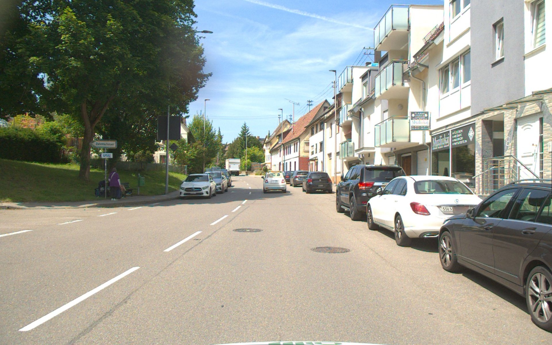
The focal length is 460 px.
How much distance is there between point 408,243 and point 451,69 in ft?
36.2

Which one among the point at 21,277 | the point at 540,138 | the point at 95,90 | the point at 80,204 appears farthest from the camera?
the point at 95,90

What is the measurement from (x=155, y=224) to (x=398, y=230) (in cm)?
732

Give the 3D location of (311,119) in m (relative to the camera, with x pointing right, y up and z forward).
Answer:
(4.23, 6.51, 63.14)

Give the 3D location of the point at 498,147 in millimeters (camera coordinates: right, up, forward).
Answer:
(7273, 691, 15518)

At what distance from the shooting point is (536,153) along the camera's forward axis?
12.4 meters

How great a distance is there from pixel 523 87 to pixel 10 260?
12.9 m

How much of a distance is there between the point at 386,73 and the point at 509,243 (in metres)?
20.9

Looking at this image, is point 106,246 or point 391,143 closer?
point 106,246

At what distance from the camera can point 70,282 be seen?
6.64m

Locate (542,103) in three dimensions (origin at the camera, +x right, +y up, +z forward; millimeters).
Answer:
(6765, 1632, 11983)

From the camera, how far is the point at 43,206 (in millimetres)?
20201

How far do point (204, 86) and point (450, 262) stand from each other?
101 feet

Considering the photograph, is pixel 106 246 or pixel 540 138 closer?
pixel 106 246

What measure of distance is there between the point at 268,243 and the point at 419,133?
16006 mm

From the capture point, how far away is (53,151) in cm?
3792

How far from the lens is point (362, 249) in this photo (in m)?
9.56

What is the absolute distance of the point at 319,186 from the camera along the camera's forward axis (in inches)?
1212

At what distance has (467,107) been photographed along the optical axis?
54.8 feet

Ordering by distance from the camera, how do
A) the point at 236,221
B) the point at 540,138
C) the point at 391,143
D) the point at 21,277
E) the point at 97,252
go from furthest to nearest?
the point at 391,143 → the point at 236,221 → the point at 540,138 → the point at 97,252 → the point at 21,277

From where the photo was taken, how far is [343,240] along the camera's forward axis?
10801mm

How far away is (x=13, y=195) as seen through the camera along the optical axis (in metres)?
20.8

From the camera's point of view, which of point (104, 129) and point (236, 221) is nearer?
point (236, 221)
